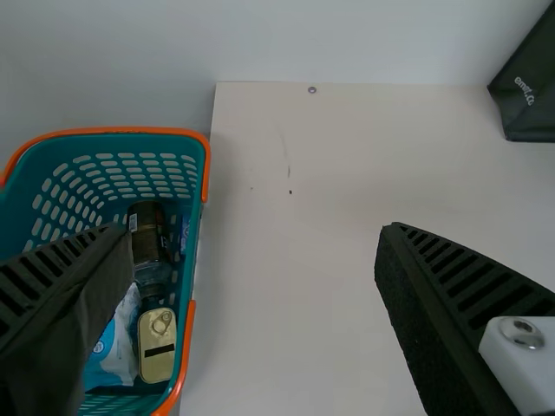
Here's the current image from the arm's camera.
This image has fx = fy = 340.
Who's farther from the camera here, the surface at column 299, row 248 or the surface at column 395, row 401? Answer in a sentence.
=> I think the surface at column 299, row 248.
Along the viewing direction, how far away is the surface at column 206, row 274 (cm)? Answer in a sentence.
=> I'd estimate 44.5 cm.
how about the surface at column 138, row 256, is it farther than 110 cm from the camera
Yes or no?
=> no
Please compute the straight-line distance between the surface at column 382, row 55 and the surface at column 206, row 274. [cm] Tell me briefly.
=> 44.5 cm or so.
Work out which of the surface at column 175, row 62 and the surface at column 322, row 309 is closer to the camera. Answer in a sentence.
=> The surface at column 322, row 309 is the nearer one.
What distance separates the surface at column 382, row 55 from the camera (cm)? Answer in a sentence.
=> I'd estimate 55.7 cm.
